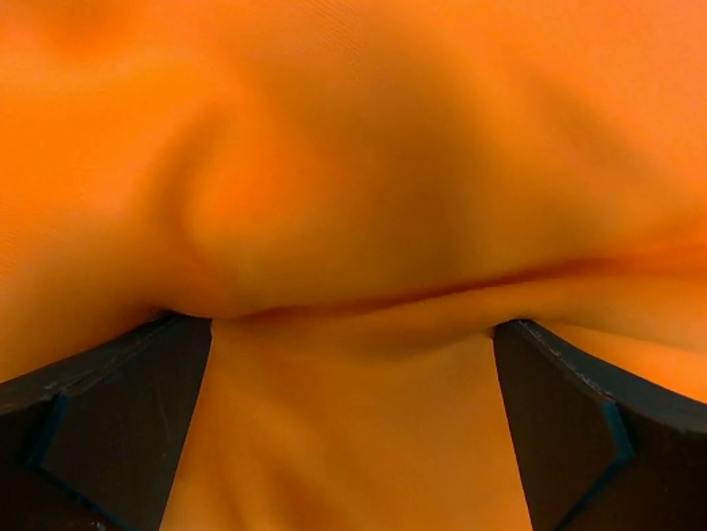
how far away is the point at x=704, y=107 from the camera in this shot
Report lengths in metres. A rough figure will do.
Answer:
About 0.12 m
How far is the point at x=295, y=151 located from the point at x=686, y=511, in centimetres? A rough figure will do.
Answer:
About 10 cm
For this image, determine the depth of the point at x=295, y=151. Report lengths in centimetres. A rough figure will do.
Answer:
About 12 cm
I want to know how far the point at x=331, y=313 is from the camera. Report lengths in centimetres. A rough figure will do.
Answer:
About 14 cm
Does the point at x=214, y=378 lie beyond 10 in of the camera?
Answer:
No
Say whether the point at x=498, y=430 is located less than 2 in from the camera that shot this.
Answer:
No
